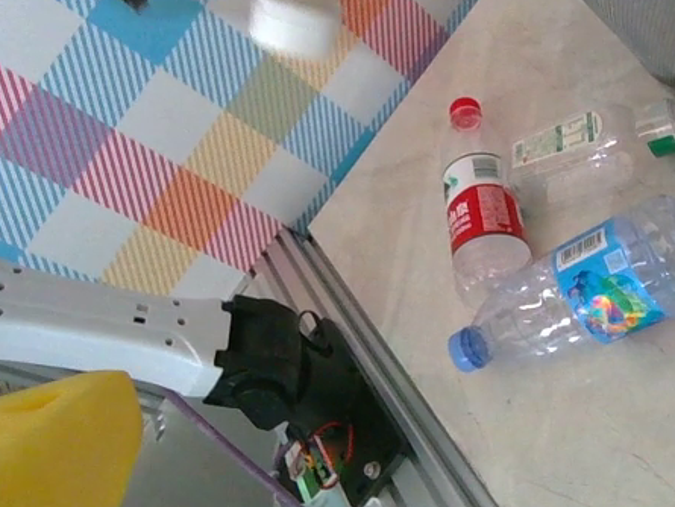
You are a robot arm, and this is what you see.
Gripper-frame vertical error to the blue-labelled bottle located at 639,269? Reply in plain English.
Move 134 mm down.

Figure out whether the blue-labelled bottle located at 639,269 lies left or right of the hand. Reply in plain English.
From what I can see, right.

